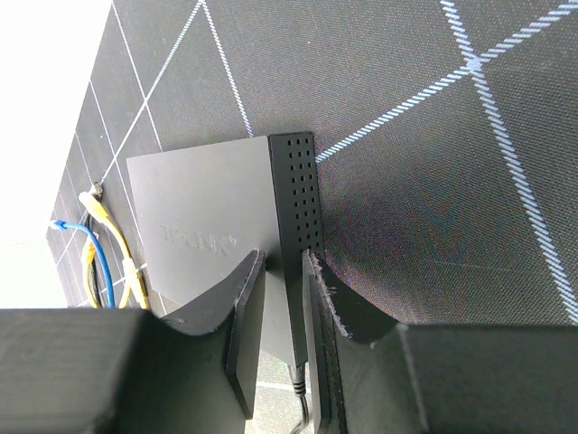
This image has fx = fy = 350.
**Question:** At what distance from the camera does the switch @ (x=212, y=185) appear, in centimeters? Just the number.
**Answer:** 17.0

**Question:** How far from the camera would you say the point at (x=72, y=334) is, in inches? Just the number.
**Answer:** 1.3

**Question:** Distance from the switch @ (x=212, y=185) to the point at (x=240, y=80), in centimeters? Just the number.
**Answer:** 5.5

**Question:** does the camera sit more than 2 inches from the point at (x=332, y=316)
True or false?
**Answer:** True.

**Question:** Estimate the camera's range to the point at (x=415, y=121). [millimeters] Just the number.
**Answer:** 116

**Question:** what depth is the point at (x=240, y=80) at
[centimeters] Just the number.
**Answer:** 17.6

